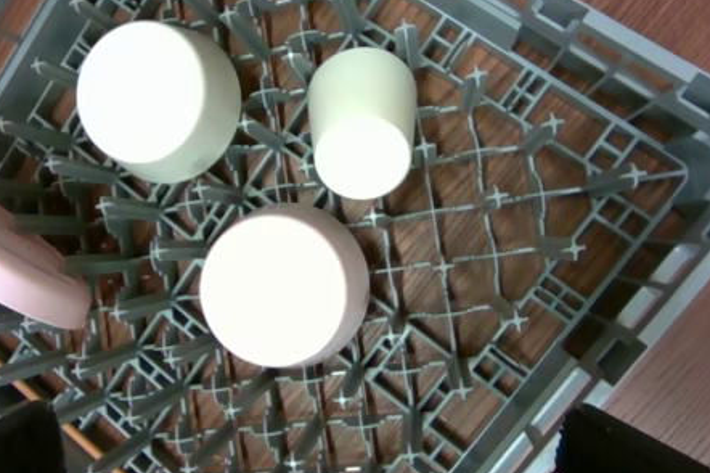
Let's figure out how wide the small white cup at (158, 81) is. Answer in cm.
~11.1 cm
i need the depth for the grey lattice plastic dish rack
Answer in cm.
~37.9 cm
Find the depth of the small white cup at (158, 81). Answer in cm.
~35.5 cm
